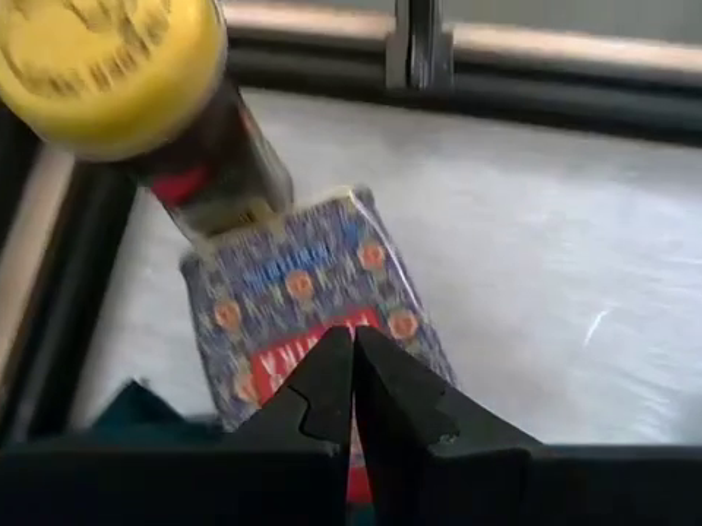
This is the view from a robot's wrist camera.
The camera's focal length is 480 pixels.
Query: Give an estimate of the distance between the point at (417, 288) and the point at (201, 167). Use m. Leave out the unit.
Result: 0.098
Query: For this image, determine the depth of the point at (585, 238). Use m. Leave out the unit.
Result: 0.183
Query: From the camera, how far is the point at (373, 63), in m? Leave out the unit.
Result: 0.201
Query: Is the point at (439, 101) less than 0.11 meters from the camera?
Result: no
Query: i need the depth for the point at (654, 367)
Use m. Leave out the unit.
Result: 0.172
